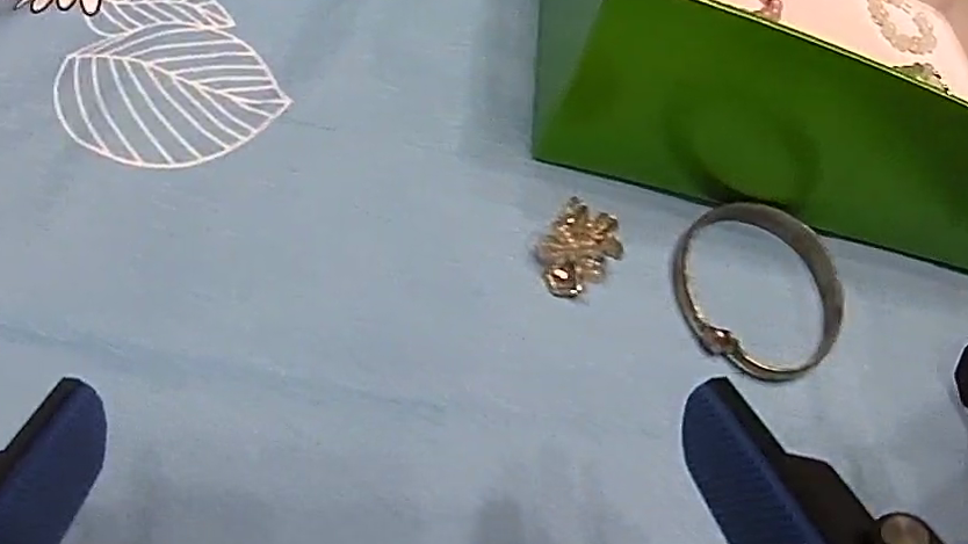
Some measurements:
To place the green box at 797,107 at the small silver brooch, would a person move it down or up in the picture?
a. up
b. down
b
To reach the small silver brooch, which way would the green box at 797,107 need to slide across the image, right or left?
a. left
b. right
a
Would a finger opening of 0.8 centimetres be wide enough for the small silver brooch?
a. No
b. Yes
a
